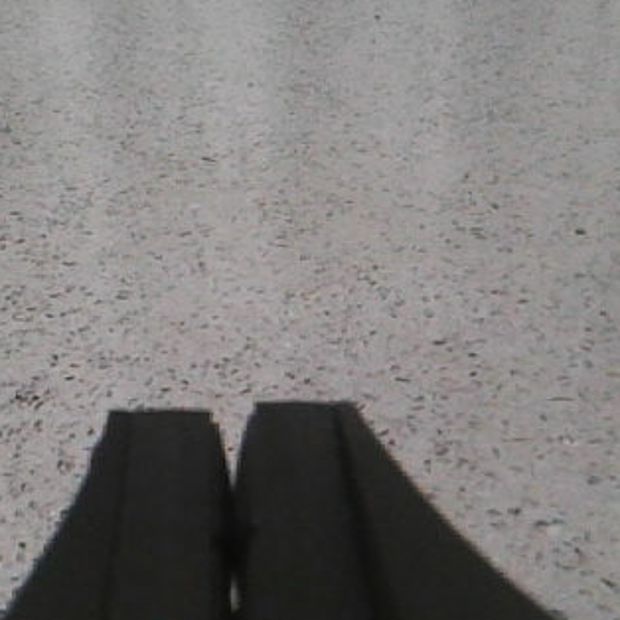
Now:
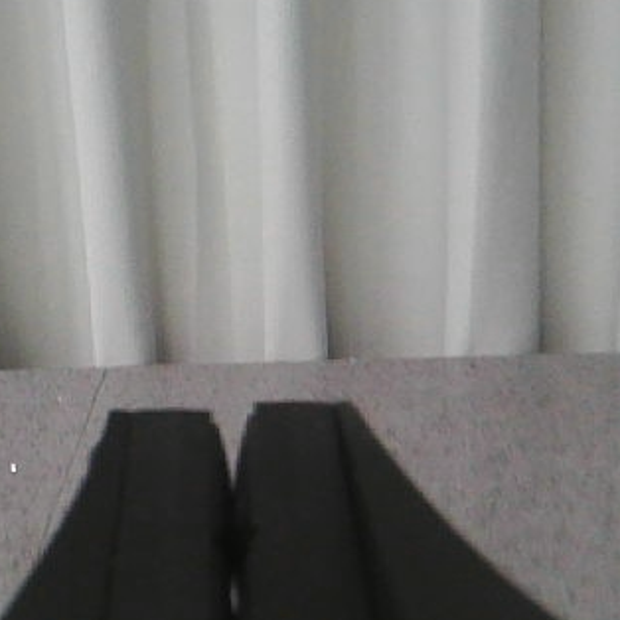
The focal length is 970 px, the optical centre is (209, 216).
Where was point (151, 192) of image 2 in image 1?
out of view
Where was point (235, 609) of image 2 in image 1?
on the gripper
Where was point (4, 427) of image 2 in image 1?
out of view
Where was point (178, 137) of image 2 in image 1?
out of view
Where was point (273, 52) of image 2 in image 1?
out of view
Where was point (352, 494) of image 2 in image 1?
on the gripper
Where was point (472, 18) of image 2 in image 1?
out of view
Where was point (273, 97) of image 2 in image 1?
out of view
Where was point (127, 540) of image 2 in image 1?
on the gripper
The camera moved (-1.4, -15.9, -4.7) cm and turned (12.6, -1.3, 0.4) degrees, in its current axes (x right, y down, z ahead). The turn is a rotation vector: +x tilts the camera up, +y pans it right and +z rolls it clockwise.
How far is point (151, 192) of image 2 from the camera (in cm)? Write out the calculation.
Match in image 1: out of view, so can't triangulate
Depth ≈ 73.6 cm
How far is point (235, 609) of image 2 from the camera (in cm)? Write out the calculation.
Match in image 1: it moves with the camera, so can't triangulate
Depth ≈ 8.0 cm
